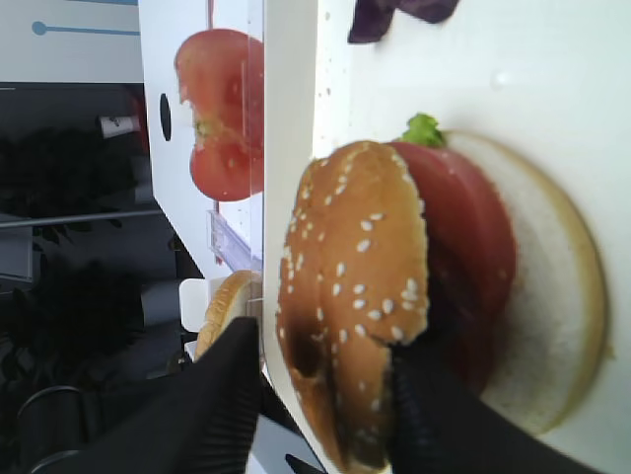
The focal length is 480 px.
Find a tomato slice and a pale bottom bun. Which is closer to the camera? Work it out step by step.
Tomato slice: pixel (218, 61), depth: about 24.9 cm
Pale bottom bun: pixel (548, 338), depth: about 12.1 cm
Depths: 12.1 < 24.9
Answer: pale bottom bun
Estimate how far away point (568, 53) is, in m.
0.12
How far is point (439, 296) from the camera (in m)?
0.12
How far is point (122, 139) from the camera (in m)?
3.10
